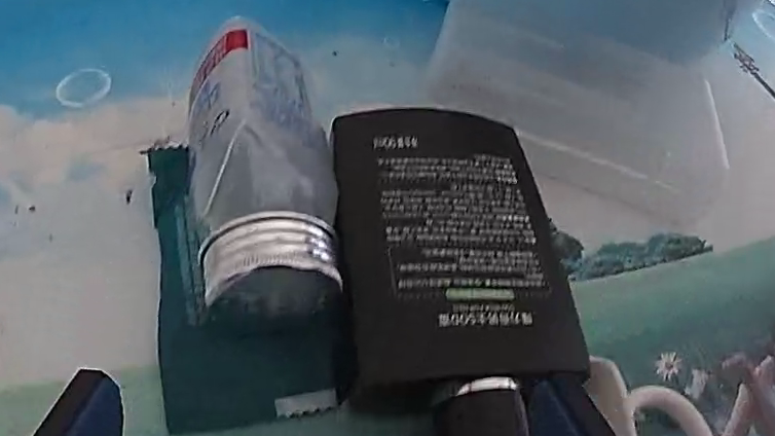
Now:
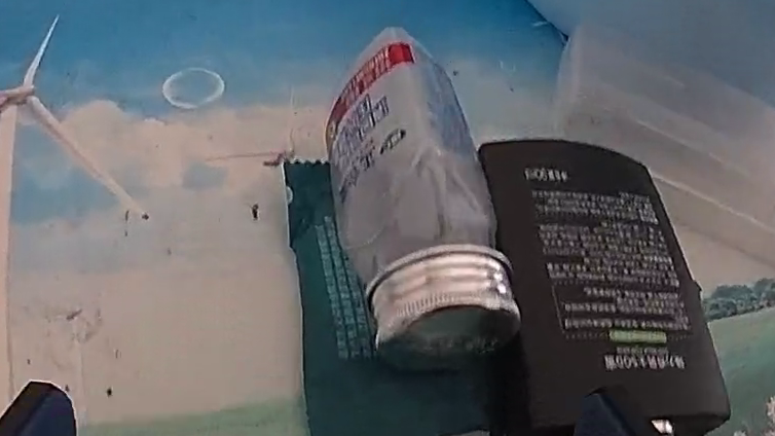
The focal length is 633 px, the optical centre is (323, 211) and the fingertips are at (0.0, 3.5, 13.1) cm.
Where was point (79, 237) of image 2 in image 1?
out of view
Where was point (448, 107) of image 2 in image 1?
[281, 86]
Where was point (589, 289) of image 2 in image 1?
[428, 250]
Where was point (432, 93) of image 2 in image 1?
[261, 74]
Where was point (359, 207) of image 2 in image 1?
[198, 185]
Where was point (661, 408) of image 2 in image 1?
[502, 365]
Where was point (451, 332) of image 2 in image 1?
[272, 293]
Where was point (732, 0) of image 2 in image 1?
out of view
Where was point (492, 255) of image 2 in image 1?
[309, 220]
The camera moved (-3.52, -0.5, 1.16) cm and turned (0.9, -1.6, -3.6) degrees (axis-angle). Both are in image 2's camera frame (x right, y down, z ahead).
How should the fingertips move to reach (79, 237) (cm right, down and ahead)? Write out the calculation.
In image 1: out of view, so can't triangulate
Estimated depth ≈ 16.7 cm
Right of the camera ≈ -6.8 cm
Down from the camera ≈ 0.7 cm
From the fingertips = (right, down, depth) - fingertips = (-6.8, 0.7, 16.7) - (0.0, 3.5, 13.1) = (-6.8, -2.8, 3.6) cm
Is that point where the fingertips would close? no
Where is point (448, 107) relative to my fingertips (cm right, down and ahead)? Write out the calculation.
In image 1: (281, 86)
Lens distortion: small
Without the rotation = (281, 86) rotated by (-0.9, 1.6, 3.6) degrees = (306, 95)
Disparity in x = 306 - 448 = -142 px
Pixels from centre = 306 - 323 = -17 px
Depth = (focal length · move right - pixels from centre · move ahead) / disparity = (633 · (-3.52) - (-17) · 1.16) / (-142) = (-2228.16 - (-19.72)) / (-142) = -2208.44 / (-142) = 15.6 cm
Right of the camera = (x - centre x) · depth / focal length = (448 - 323) · 15.6 / 633 = 3.1 cm
Down from the camera = (y - centre y) · depth / focal length = (107 - 211) · 15.6 / 633 = -2.6 cm
From the fingertips = (right, down, depth) - fingertips = (3.1, -2.6, 15.6) - (0.0, 3.5, 13.1) = (3.1, -6.1, 2.5) cm
Is that point where the fingertips would close? no
